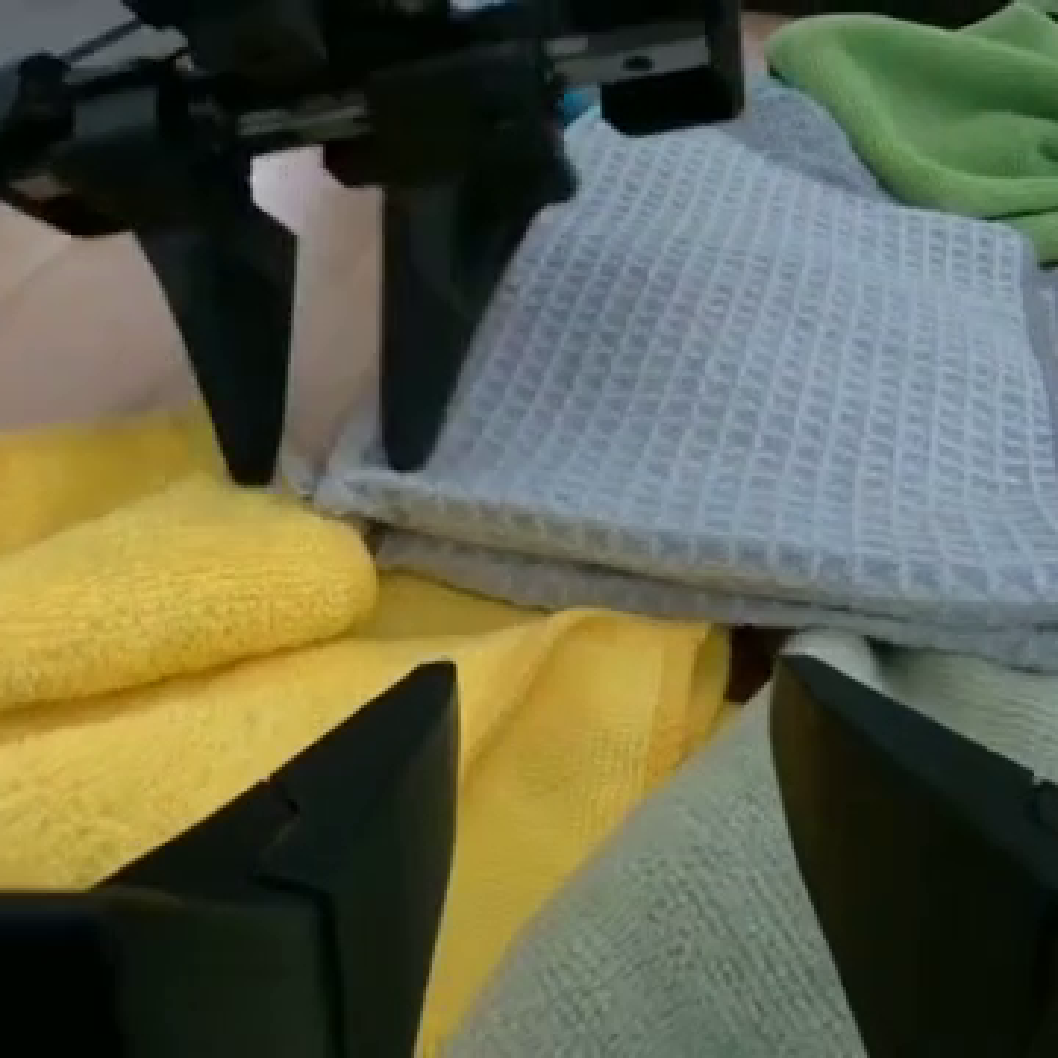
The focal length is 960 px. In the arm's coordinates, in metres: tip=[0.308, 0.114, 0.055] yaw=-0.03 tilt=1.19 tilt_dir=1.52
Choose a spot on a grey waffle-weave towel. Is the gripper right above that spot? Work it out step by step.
Grey waffle-weave towel: at (774, 436)
Spot straight below the gripper: (583, 863)
Gap right in the image ≈ 0.045 m
Gap up in the image ≈ 0.096 m
Image right, in the arm's axes = (cos(yaw), sin(yaw)) = (cos(-0.03), sin(-0.03)) = (1.000, -0.030)
Image up, in the arm's axes = (-sin(yaw), cos(yaw)) = (0.030, 1.000)
Move = gap right × image right + gap up × image up = 0.045 × (1.000, -0.030) + 0.096 × (0.030, 1.000) = (0.048, 0.095) m
Goal = tip + move = (0.308, 0.114) + (0.048, 0.095) = (0.356, 0.209) m
Distance to move = √(0.048² + 0.095²) = 0.106 m
Lined up (within 0.02 m)? 0.106 ≥ 0.02, so no
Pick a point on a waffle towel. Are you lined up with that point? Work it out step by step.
Waffle towel: at (671, 959)
Spot straight below the gripper: (583, 863)
Gap right in the image ≈ 0.010 m
Gap up in the image ≈ -0.014 m
Image right, in the arm's axes = (cos(yaw), sin(yaw)) = (cos(-0.03), sin(-0.03)) = (1.000, -0.030)
Image up, in the arm's axes = (-sin(yaw), cos(yaw)) = (0.030, 1.000)
Move = gap right × image right + gap up × image up = 0.010 × (1.000, -0.030) + (-0.014) × (0.030, 1.000) = (0.010, -0.014) m
Goal = tip + move = (0.308, 0.114) + (0.010, -0.014) = (0.318, 0.100) m
Distance to move = √(0.010² + (-0.014)²) = 0.017 m
Lined up (within 0.02 m)? 0.017 < 0.02, so yes
